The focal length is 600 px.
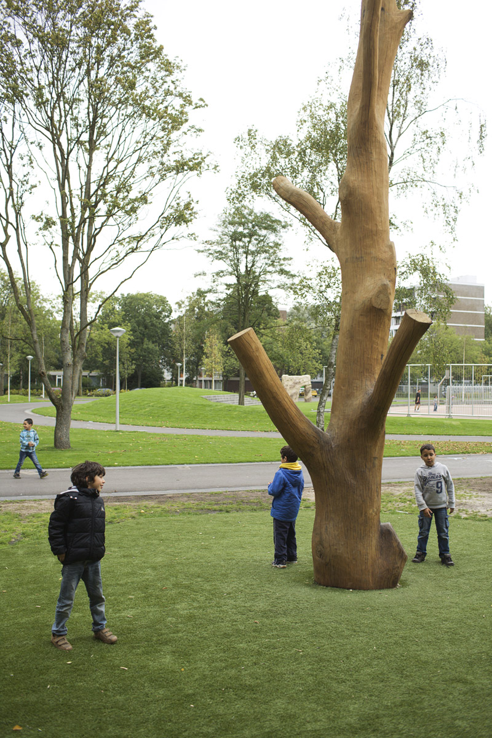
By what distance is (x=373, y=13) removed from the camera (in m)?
5.55

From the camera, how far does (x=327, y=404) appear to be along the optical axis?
53.6m

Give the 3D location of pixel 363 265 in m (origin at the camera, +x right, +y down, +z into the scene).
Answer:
(1.22, -1.06, 6.24)

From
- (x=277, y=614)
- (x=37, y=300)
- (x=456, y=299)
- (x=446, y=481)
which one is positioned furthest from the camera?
(x=37, y=300)

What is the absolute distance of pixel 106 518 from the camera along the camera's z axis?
9.75m

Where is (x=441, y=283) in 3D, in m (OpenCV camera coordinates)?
(7.52, -3.28, 23.28)

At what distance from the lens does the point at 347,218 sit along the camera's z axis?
21.0 feet

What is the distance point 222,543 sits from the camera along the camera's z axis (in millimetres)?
7973

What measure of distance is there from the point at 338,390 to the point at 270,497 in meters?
6.20

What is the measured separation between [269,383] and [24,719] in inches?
129

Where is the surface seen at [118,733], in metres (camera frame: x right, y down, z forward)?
(-0.69, 1.98, 3.29)

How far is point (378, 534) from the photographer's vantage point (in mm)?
5977

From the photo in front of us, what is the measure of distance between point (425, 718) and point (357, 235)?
443cm

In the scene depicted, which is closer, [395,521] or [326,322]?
[395,521]

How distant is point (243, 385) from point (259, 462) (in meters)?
26.2

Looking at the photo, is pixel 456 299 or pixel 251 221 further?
pixel 251 221

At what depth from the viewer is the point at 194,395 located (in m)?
47.0

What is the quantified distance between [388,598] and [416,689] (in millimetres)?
1800

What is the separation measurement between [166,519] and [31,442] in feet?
18.1

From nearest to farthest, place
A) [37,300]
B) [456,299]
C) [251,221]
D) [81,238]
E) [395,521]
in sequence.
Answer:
[395,521]
[81,238]
[456,299]
[251,221]
[37,300]

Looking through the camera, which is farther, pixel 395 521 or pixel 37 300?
pixel 37 300

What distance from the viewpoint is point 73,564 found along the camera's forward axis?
4.62m

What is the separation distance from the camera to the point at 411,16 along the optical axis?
696 centimetres
